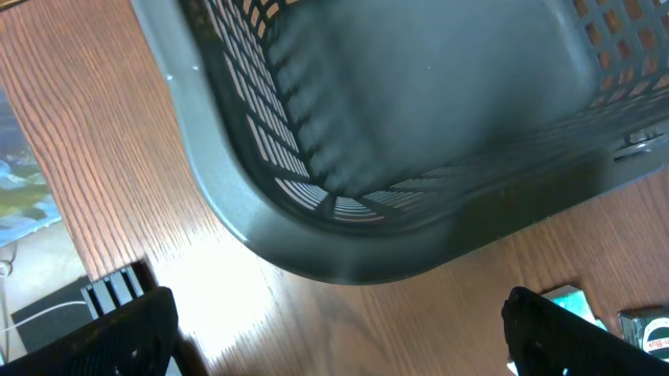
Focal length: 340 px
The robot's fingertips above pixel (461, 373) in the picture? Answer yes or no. yes
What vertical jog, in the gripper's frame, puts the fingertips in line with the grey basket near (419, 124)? down by 3.8 cm
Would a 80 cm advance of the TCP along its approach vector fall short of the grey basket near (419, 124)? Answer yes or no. no
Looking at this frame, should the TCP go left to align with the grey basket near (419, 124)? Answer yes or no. no
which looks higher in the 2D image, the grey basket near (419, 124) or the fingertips the grey basket near (419, 124)
